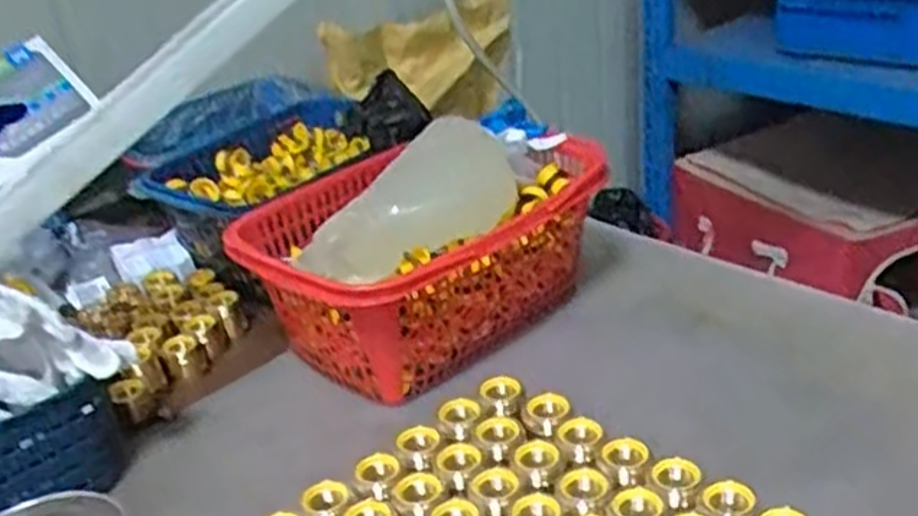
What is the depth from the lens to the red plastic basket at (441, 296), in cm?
75.3
